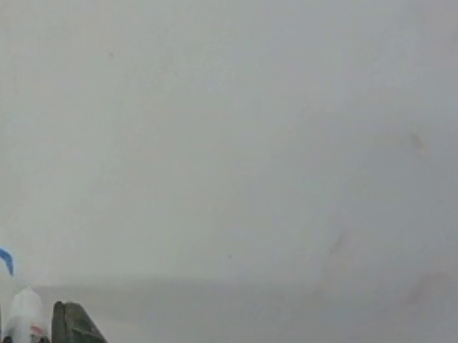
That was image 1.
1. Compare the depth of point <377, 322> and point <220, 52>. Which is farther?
Point <377, 322>
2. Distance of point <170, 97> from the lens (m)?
Approx. 0.182 metres
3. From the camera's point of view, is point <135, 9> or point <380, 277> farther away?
Point <380, 277>
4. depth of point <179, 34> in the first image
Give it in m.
Approx. 0.179 metres
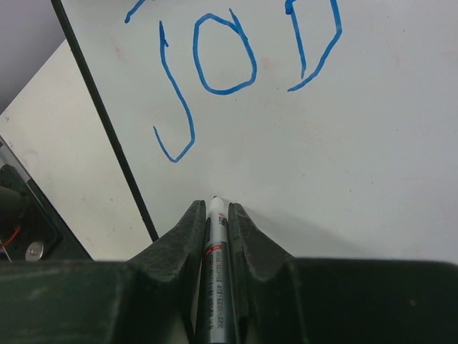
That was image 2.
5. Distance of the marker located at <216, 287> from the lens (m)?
Approx. 0.089 metres
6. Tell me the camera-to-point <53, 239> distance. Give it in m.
Approx. 0.378 metres
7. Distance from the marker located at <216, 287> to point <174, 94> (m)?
Approx. 0.116 metres
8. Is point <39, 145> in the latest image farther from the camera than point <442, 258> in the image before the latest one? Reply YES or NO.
YES
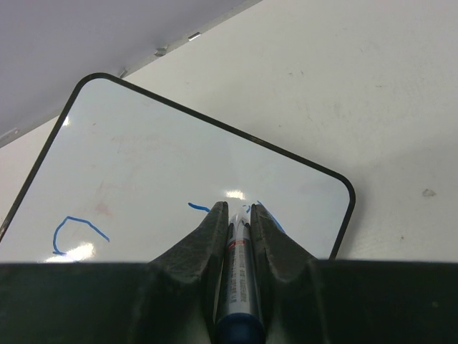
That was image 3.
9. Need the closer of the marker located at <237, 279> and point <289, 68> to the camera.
The marker located at <237, 279>
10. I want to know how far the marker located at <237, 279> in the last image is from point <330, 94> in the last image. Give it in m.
Approx. 0.354 metres
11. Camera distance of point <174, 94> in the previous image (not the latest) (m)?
Approx. 0.172 metres
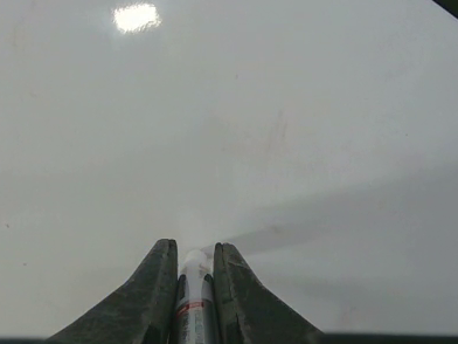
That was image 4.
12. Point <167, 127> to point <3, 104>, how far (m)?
Approx. 0.056 metres
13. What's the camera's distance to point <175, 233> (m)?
Approx. 0.183 metres
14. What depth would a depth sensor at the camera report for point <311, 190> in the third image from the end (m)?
Approx. 0.174 metres
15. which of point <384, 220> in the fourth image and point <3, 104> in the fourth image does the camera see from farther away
Point <384, 220> in the fourth image
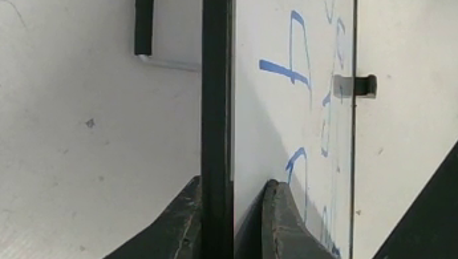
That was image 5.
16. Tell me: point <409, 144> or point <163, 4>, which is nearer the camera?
Point <163, 4>
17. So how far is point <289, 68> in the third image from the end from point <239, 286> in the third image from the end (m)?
Approx. 0.403 metres
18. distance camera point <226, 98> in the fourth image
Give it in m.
Approx. 0.178 metres
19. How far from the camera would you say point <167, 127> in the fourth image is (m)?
Approx. 0.176 metres
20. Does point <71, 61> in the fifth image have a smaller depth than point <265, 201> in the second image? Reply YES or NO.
NO
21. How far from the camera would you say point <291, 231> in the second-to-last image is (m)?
Approx. 0.190 metres
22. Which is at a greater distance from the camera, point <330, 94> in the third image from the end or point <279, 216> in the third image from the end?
Point <330, 94> in the third image from the end
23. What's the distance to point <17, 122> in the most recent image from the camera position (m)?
Approx. 0.304 metres
